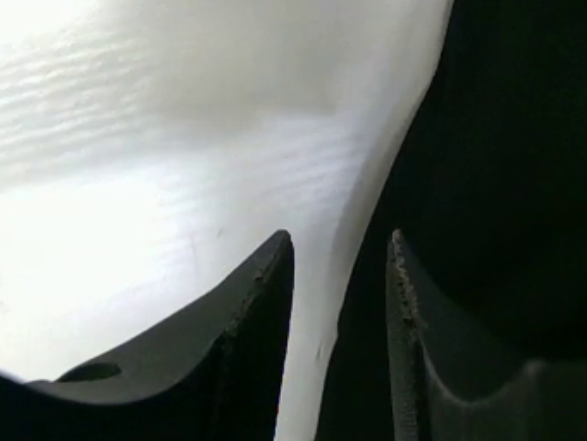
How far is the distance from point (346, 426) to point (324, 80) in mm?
117

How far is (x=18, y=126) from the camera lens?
0.17 metres

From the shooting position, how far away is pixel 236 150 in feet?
0.59

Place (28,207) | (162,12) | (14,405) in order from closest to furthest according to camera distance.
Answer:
(14,405), (162,12), (28,207)

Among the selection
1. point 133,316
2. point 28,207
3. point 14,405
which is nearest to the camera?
point 14,405

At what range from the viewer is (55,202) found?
0.18m

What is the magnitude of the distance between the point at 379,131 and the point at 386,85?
0.044 feet

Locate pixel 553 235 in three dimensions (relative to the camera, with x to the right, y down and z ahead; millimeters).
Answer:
(81, 5, 206)

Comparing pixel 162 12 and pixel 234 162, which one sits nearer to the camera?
pixel 162 12

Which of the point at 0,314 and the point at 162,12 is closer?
the point at 162,12

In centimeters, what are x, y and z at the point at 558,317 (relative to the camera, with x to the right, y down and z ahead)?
(8.7, 3.2, 21.7)

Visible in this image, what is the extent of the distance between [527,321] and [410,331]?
139 millimetres

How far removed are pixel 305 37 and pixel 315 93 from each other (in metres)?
0.01

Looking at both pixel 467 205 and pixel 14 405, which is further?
pixel 467 205

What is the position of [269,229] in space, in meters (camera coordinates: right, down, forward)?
(-0.006, 0.002, 0.193)

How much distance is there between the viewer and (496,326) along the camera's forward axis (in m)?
0.21

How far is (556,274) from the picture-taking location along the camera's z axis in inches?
8.31

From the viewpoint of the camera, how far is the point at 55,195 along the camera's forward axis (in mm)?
181

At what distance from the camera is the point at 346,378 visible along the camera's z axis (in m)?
0.22

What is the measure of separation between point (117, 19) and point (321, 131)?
0.06 m

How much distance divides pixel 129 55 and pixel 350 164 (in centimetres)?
6.4

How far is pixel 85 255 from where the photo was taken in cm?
19.0

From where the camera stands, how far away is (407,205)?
193 millimetres
